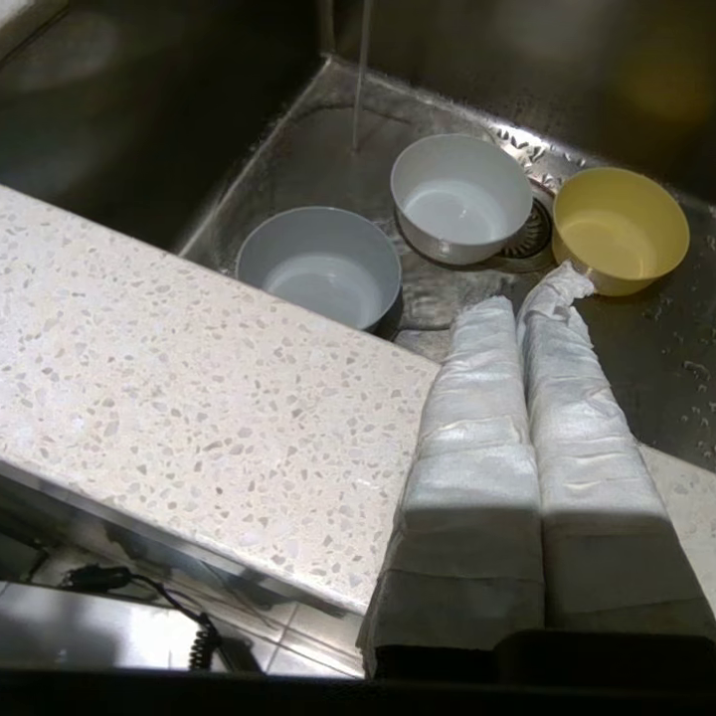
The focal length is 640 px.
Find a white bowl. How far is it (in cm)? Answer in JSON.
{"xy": [460, 196], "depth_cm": 57.8}
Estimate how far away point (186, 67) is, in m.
0.458
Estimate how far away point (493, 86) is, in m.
0.605
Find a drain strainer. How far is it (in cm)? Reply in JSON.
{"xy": [531, 231], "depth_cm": 58.8}
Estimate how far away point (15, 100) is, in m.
0.333
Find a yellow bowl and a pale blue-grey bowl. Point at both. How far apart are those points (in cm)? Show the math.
Yellow bowl: at (620, 231), depth ≈ 57.8 cm
Pale blue-grey bowl: at (320, 263), depth ≈ 52.9 cm
Offset across the image ≈ 26.2 cm
Depth offset = 57.8 − 52.9 = 4.9 cm
Straight-line distance = √(offset across the image² + depth offset²) = √(26.2² + 4.9²) = 26.7 cm
